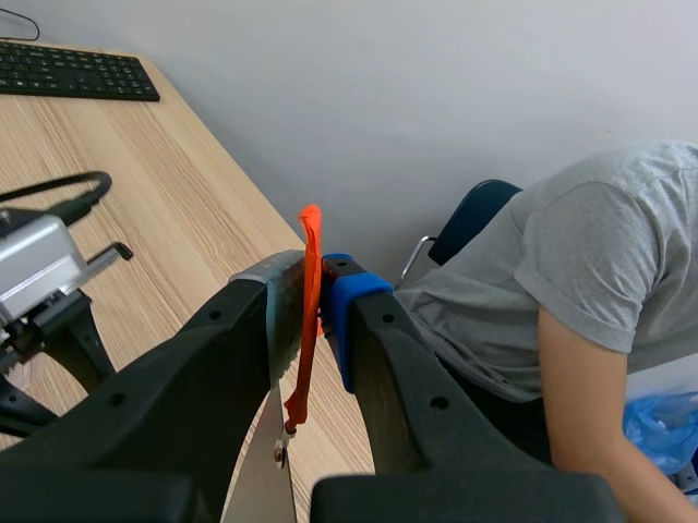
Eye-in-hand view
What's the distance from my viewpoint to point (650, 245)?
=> 519 millimeters
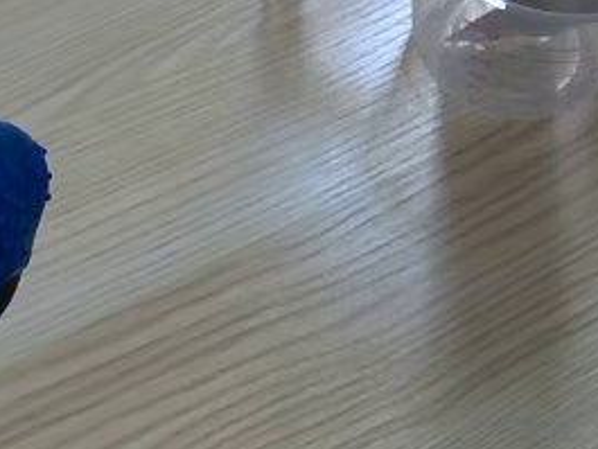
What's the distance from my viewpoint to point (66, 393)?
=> 286 millimeters
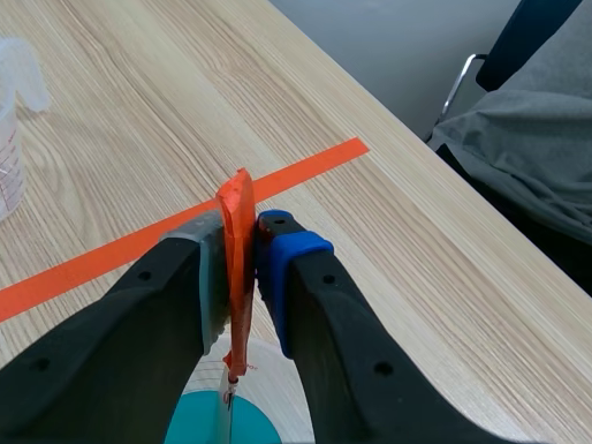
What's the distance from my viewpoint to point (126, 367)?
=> 75 millimeters
